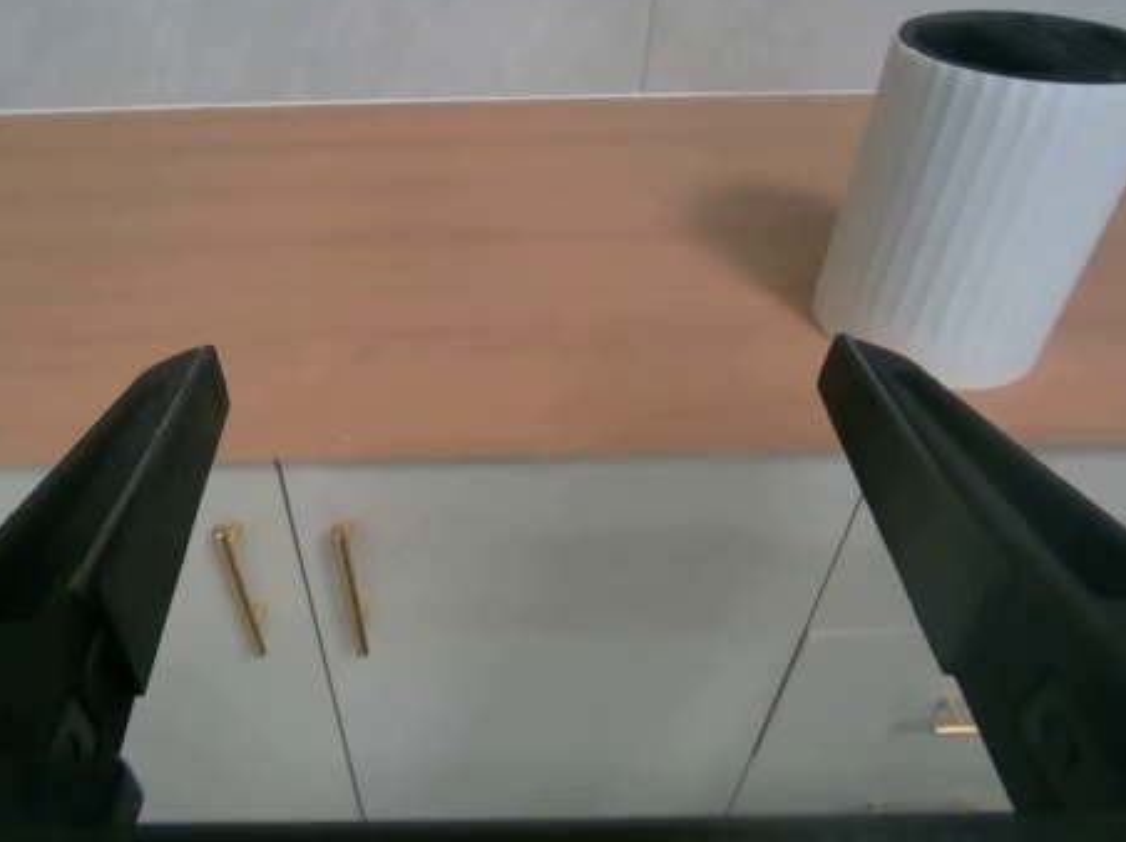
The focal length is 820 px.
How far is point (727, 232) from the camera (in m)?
0.70
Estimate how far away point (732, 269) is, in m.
0.65
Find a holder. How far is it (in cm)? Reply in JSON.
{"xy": [990, 185], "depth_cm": 44.5}
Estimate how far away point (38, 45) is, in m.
0.93
